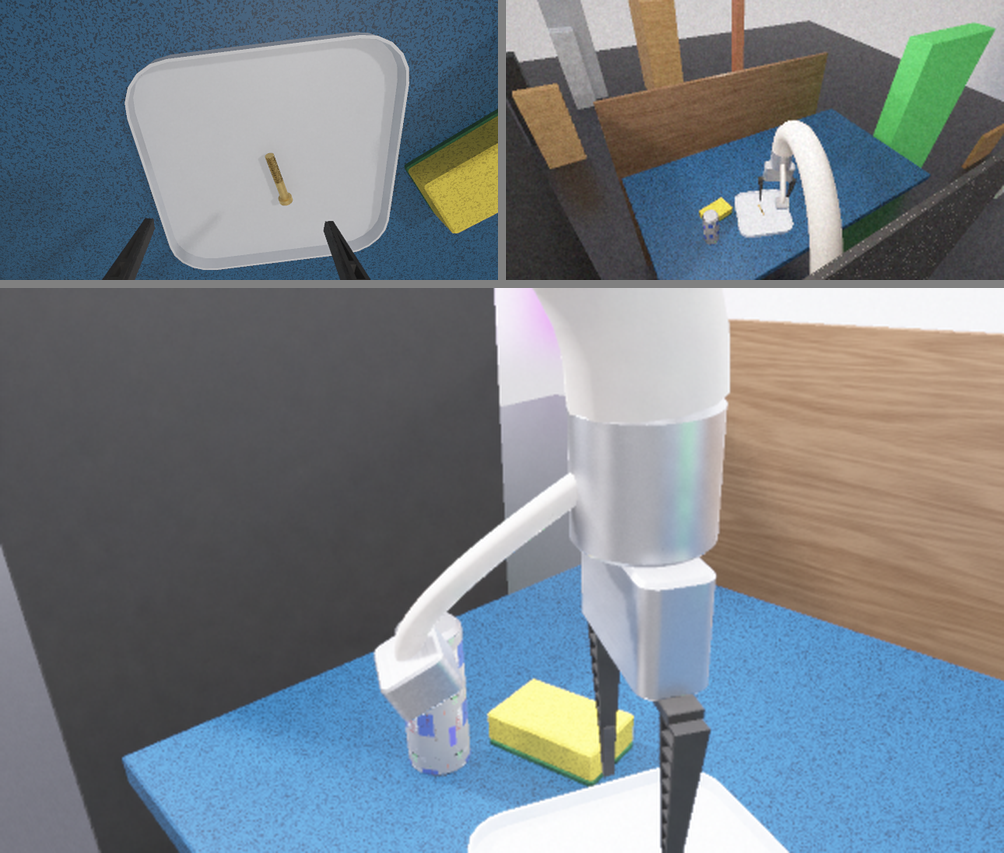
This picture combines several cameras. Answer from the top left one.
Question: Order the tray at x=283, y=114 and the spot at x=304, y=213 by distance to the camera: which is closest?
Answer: the tray at x=283, y=114

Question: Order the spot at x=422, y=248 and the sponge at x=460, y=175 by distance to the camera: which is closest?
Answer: the sponge at x=460, y=175

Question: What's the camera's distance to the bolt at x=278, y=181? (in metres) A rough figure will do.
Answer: 0.24 metres

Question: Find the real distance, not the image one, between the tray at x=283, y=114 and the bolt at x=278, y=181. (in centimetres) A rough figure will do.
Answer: 6 centimetres

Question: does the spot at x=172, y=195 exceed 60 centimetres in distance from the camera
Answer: no

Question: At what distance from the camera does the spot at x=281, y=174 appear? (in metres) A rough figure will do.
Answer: 0.25 metres

